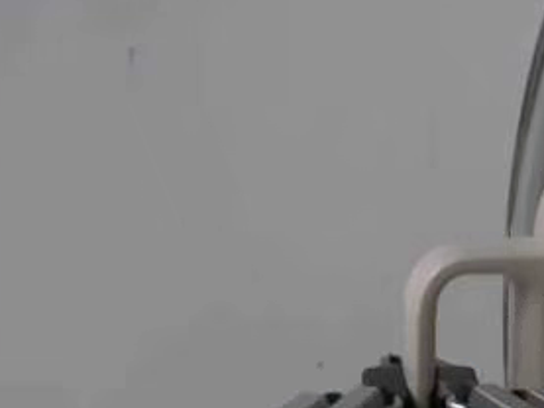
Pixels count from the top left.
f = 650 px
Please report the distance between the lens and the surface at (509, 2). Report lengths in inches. 17.9 in
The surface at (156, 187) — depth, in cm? 49.5 cm
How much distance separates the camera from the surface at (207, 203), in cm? 49.0 cm
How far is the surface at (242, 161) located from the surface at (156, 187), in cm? 6.6 cm
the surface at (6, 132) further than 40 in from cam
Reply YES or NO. NO
